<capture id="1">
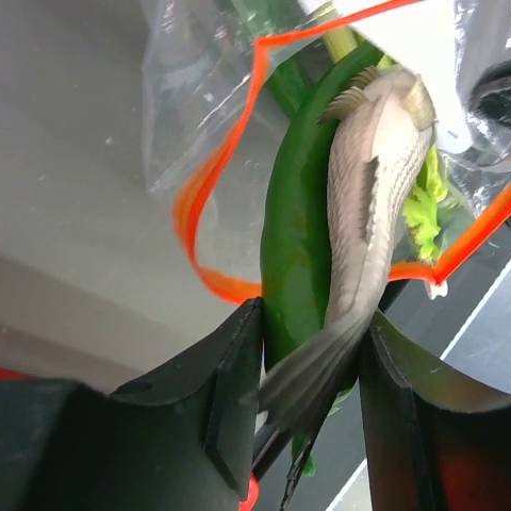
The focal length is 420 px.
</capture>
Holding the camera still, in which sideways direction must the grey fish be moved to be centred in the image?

left

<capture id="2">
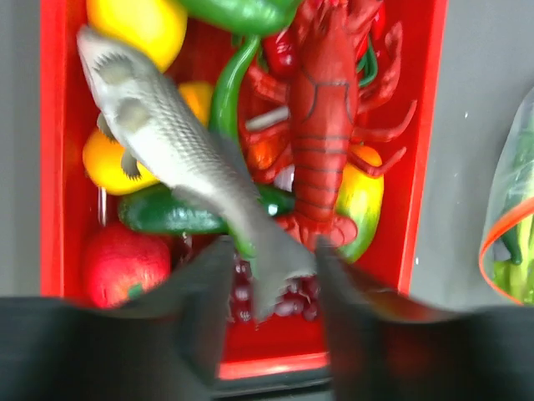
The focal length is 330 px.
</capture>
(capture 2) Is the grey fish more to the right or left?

left

